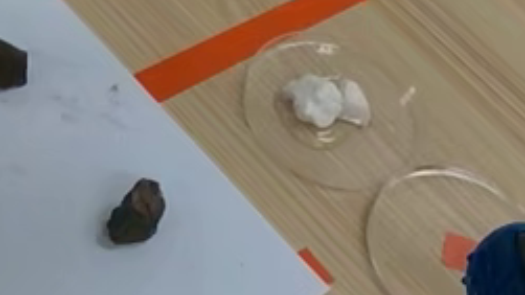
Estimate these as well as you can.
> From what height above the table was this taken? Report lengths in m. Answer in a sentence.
It's 0.29 metres up.
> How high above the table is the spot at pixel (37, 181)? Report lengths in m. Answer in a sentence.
Its height is 0.00 metres.
